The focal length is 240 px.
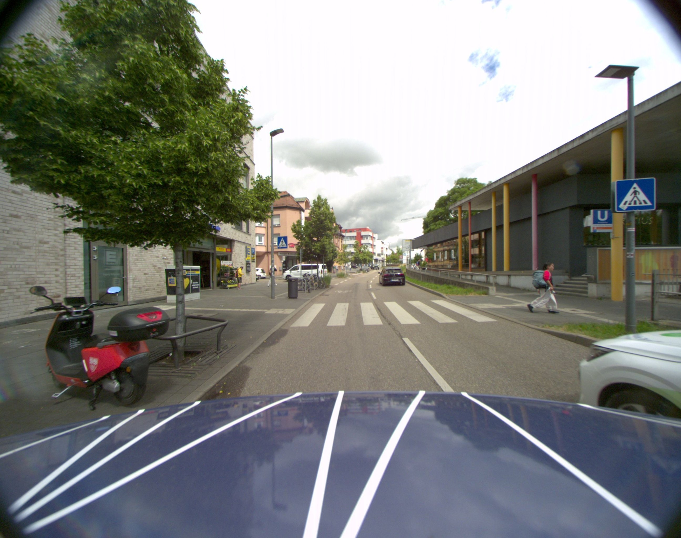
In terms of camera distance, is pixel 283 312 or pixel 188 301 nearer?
pixel 283 312

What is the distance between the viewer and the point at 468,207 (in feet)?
66.6

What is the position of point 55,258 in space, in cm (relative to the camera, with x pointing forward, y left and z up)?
(672, 806, 36)

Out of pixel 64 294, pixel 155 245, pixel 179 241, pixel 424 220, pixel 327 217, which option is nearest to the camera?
pixel 155 245

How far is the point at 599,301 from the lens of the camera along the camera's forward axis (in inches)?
357

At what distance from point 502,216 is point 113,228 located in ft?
62.9

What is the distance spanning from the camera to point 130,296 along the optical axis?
918cm

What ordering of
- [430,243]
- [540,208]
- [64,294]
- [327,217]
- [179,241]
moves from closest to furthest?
[179,241] → [64,294] → [540,208] → [327,217] → [430,243]

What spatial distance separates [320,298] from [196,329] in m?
8.92

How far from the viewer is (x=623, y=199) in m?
4.44

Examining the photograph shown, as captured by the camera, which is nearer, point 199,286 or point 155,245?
point 155,245

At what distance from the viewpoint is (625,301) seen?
29.8ft

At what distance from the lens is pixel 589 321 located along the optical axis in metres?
6.87

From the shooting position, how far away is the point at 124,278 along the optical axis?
895 centimetres

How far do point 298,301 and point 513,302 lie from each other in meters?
9.50

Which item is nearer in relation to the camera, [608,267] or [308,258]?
[608,267]

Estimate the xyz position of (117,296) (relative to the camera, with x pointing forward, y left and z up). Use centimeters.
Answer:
(917, 859, -94)

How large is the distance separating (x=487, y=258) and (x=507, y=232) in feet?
13.7

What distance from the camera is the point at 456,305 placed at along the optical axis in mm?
9641

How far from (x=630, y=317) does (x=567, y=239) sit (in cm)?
603

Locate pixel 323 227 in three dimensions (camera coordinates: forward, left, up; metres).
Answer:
(19.24, 1.50, 3.53)

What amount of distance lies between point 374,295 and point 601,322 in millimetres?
9157

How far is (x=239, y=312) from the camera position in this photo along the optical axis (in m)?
8.89
